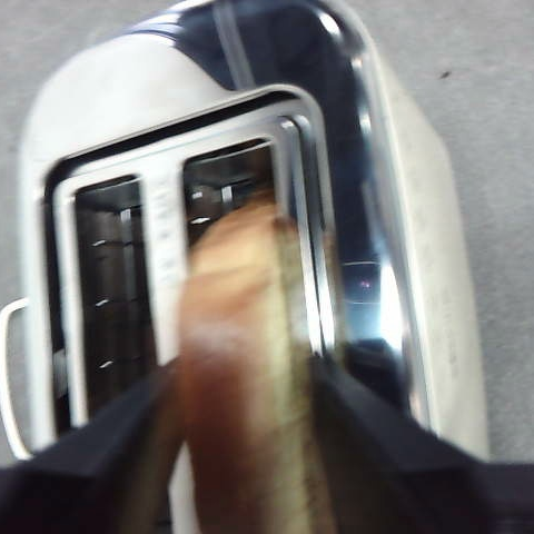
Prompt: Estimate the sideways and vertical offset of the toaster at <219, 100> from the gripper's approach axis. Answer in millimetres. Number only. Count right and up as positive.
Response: [-9, 65]

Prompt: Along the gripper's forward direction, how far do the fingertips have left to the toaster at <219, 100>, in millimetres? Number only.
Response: 61

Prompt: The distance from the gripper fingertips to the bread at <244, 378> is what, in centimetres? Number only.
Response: 1.7

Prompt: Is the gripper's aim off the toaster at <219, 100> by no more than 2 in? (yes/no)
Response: No.

